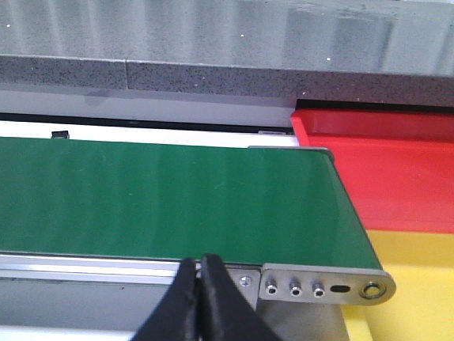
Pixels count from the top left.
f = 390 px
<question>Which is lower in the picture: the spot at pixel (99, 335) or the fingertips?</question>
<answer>the spot at pixel (99, 335)</answer>
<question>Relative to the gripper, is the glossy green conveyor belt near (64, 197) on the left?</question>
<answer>yes</answer>
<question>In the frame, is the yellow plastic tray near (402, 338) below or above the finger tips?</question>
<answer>below</answer>
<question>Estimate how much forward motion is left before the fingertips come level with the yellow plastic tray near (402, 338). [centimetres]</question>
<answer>approx. 12.3 centimetres</answer>
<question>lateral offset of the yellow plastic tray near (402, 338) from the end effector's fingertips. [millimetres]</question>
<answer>right by 140 millimetres</answer>
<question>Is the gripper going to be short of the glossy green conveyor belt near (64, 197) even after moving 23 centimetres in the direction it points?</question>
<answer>no</answer>
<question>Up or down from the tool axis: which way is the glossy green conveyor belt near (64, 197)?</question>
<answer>down</answer>
